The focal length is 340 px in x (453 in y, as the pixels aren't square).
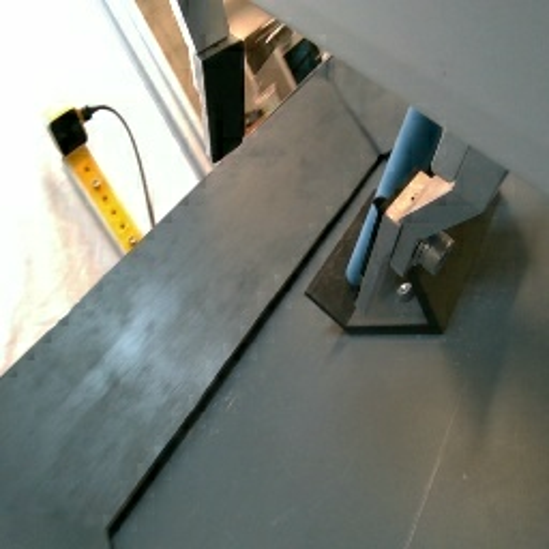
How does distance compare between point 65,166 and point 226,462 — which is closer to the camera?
point 226,462

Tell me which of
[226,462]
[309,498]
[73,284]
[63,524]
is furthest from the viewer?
[73,284]

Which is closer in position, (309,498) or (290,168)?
(309,498)

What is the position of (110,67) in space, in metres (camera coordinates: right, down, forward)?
(-0.262, -0.261, 0.554)

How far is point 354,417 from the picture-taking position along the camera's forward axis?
20.3 cm

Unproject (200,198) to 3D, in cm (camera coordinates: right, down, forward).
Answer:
(-10.1, -8.8, 50.0)

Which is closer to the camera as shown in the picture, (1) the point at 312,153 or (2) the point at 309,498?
(2) the point at 309,498

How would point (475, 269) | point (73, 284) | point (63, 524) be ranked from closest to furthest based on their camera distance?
point (475, 269) → point (63, 524) → point (73, 284)

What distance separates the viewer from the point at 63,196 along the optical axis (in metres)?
0.507

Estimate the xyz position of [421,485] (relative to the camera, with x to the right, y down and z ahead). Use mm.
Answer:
(68, 70, 148)

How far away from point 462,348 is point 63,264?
1.680 feet

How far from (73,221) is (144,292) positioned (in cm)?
19.1

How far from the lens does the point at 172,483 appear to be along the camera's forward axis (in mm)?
295

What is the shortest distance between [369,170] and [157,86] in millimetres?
366

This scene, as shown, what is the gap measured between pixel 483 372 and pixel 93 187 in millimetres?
512

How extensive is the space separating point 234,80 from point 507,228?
19.4cm

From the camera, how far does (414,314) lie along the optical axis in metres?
0.218

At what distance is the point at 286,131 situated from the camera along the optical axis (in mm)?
568

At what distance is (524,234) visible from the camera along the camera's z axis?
20.9 centimetres

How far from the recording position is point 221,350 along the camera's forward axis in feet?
1.226

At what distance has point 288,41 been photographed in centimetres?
301.0

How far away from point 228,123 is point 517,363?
161mm

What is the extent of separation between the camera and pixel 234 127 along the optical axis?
0.164 metres
